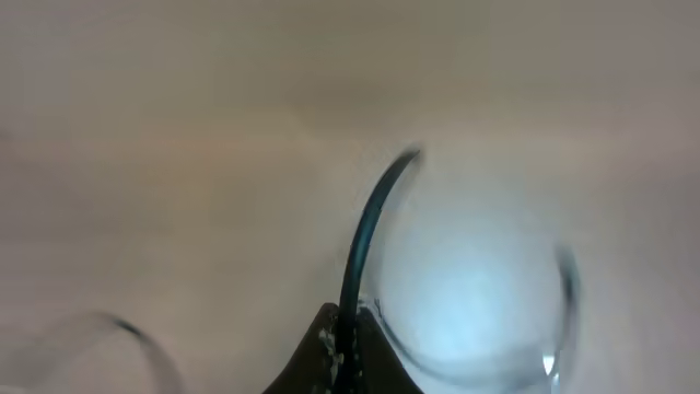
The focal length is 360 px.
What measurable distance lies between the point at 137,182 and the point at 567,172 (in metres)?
0.509

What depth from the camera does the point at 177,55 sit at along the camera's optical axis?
38.7cm

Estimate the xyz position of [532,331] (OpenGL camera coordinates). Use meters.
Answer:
(0.175, -0.129, -0.340)

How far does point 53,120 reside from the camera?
0.467 meters

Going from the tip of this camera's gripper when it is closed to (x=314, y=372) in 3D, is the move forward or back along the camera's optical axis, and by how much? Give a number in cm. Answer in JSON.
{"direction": "back", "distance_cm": 3.3}

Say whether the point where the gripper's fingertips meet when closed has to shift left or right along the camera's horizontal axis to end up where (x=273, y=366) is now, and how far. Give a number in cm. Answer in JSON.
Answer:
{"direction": "left", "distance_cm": 7.5}

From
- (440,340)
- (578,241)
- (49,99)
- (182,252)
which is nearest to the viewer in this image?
(440,340)

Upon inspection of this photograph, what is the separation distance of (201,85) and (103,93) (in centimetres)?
12.4

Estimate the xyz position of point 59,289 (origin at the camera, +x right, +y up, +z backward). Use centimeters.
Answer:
(-32.9, -10.4, -39.7)

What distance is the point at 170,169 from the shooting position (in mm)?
441

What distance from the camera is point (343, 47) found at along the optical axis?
375 millimetres

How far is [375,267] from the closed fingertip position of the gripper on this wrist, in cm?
28.4

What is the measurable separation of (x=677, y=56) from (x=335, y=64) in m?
0.352

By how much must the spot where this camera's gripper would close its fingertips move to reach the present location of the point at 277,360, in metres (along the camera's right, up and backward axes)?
(-0.072, -0.128, -0.255)

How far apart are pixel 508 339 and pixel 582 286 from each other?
9.4 cm

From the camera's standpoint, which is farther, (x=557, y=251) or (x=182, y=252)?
(x=182, y=252)

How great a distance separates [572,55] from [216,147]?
0.418 meters

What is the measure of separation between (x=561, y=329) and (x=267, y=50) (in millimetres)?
410

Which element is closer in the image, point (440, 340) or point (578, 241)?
point (440, 340)

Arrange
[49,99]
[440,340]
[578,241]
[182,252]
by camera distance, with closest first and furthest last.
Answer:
1. [440,340]
2. [578,241]
3. [182,252]
4. [49,99]

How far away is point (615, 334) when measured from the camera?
1.092ft

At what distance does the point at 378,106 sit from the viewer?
17.07 inches

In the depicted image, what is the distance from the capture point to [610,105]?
0.420 m

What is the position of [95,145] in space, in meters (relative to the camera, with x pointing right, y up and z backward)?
(-0.337, 0.069, -0.465)

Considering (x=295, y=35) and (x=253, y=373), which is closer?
(x=253, y=373)

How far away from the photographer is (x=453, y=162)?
1.348 ft

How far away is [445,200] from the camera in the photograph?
1.296 ft
